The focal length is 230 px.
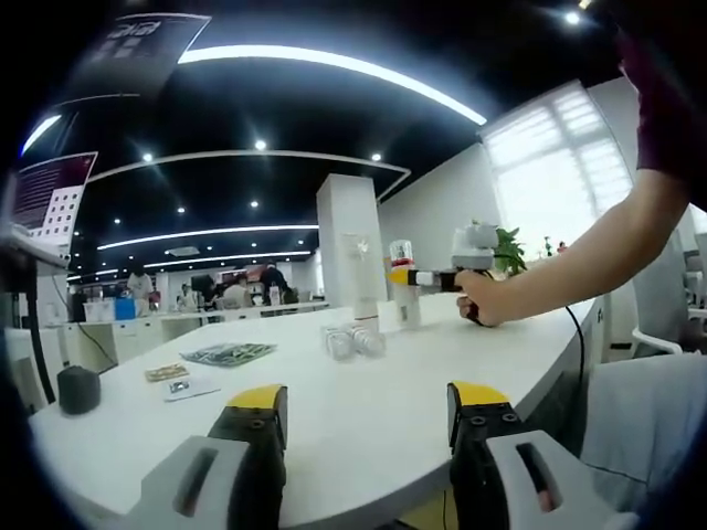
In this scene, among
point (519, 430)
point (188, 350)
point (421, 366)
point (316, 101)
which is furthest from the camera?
point (316, 101)

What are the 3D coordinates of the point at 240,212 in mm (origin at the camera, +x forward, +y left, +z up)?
(3739, 2241, 1166)

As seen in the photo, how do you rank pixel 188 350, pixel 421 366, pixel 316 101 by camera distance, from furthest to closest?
pixel 316 101 → pixel 188 350 → pixel 421 366

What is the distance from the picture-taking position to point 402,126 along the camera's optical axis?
2275mm

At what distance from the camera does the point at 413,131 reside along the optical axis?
236.0cm

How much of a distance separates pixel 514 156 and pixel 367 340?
106.57 inches

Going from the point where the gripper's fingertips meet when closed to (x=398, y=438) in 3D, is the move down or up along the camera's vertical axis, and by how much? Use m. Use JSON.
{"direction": "down", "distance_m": 0.037}

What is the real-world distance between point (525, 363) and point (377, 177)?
360.2 cm

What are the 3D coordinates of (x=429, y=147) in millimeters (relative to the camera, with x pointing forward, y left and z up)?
(2636, -862, 1684)

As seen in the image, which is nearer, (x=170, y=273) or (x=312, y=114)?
(x=312, y=114)

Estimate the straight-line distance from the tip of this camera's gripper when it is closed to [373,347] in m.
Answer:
0.141

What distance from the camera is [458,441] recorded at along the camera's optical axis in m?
0.067

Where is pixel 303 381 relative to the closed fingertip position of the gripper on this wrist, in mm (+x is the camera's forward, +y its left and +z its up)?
(78, 54, -50)

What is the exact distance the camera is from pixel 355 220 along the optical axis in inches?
120.26

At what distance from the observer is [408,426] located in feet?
0.374

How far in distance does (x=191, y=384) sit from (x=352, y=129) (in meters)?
2.782

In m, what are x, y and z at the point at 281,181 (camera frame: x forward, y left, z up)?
(3.154, 1.229, 1.422)

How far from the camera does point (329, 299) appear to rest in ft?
10.288

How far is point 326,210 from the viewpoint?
3.146m

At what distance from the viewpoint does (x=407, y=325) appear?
1.342ft

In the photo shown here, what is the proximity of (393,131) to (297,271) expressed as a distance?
3.713m

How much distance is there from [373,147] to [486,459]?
3.098 m

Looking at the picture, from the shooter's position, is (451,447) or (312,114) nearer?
(451,447)

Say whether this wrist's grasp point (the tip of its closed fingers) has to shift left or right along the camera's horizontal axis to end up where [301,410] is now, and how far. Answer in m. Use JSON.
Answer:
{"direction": "left", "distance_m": 0.042}

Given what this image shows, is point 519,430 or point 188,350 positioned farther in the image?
point 188,350

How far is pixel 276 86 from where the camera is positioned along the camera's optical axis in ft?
4.998

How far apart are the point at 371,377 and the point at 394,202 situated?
3961mm
